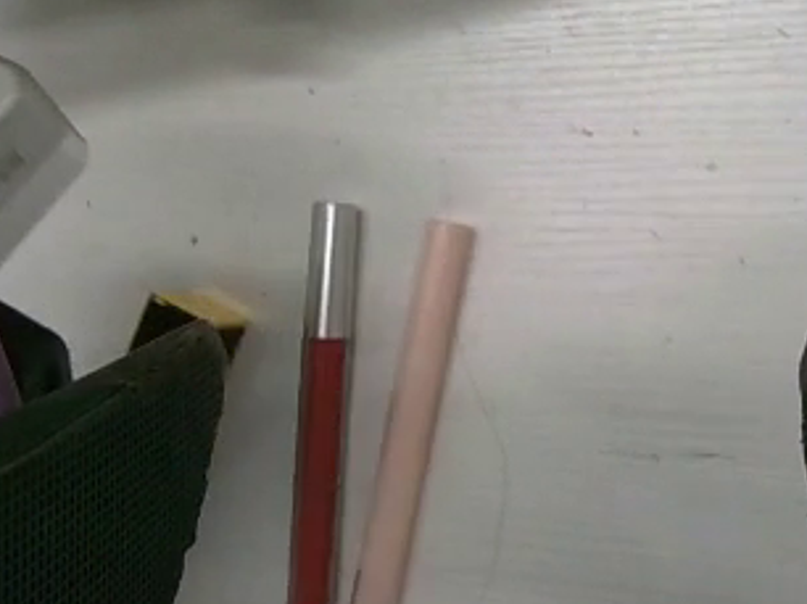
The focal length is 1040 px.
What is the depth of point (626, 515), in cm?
29.2
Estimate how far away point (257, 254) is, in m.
0.32
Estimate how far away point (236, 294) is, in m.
0.32
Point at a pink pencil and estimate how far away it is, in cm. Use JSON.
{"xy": [449, 246], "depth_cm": 30.4}
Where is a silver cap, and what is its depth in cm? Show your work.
Location: (336, 222)
Edges: (328, 339), (337, 205)
Apparent size = sqrt((337 - 328)^2 + (339 - 205)^2) = 134 px
Real size: about 4.0 cm
Depth = focal length * real size / apparent size = 1040 * 4.0 / 134 = 31.0 cm
